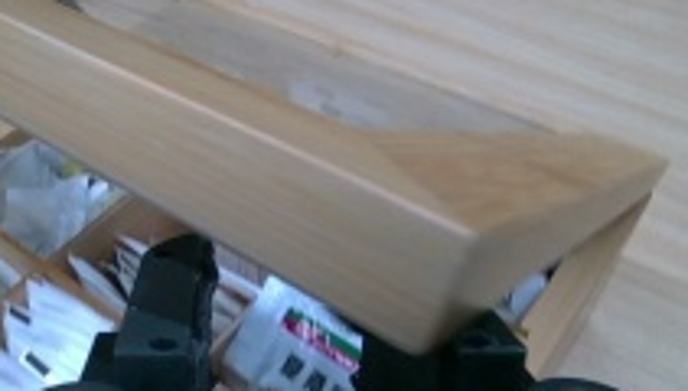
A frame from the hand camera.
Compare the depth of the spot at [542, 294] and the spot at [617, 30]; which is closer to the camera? the spot at [542, 294]
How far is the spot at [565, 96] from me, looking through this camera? 421 mm
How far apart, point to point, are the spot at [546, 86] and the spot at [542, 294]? 226 mm
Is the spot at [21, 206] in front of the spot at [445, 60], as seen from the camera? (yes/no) yes
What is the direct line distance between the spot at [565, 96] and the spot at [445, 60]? 71 mm
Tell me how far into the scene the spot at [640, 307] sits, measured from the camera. 319 mm
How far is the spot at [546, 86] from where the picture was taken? 427 mm
